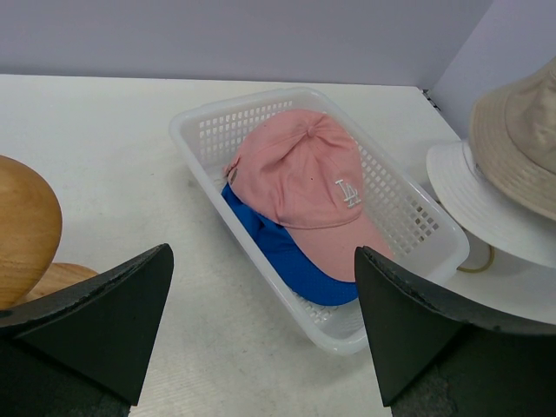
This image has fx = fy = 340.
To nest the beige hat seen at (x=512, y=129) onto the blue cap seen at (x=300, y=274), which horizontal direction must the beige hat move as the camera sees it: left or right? left
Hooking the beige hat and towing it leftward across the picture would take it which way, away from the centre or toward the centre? toward the centre
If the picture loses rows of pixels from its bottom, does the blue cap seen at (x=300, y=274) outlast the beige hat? no
